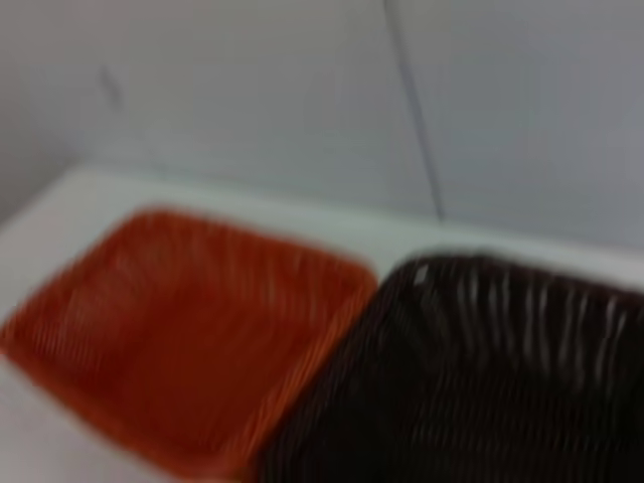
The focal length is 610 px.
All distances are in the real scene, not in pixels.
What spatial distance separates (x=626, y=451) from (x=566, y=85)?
0.821 feet

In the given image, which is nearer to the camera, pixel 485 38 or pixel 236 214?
pixel 485 38

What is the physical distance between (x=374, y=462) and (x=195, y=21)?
424 mm

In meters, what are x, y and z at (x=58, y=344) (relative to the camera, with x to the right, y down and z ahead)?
(-0.234, 0.088, 0.532)

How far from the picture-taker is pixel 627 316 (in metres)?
0.37

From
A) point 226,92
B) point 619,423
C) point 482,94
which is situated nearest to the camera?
point 619,423

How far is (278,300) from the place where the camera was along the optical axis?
549mm

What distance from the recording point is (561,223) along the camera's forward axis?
0.53 metres

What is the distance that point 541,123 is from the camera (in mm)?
470

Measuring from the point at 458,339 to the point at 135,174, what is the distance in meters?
0.55

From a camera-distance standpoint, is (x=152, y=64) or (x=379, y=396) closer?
(x=379, y=396)

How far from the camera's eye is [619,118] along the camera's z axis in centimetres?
43.6

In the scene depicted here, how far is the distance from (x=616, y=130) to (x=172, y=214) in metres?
0.38

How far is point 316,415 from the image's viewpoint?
36.3cm

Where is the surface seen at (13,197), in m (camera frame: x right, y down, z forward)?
(-0.548, -0.079, 1.071)

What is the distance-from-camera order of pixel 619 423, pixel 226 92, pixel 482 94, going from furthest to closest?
pixel 226 92 > pixel 482 94 > pixel 619 423

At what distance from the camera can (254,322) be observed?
1.817 ft

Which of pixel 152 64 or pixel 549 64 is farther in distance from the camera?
pixel 152 64

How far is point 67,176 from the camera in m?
0.90

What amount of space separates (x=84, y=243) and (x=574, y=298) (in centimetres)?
58.4

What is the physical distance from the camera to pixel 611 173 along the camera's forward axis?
470mm

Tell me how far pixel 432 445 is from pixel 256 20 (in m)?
0.38

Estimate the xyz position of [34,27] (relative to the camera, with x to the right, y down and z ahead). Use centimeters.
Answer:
(-34.6, -25.4, 72.4)
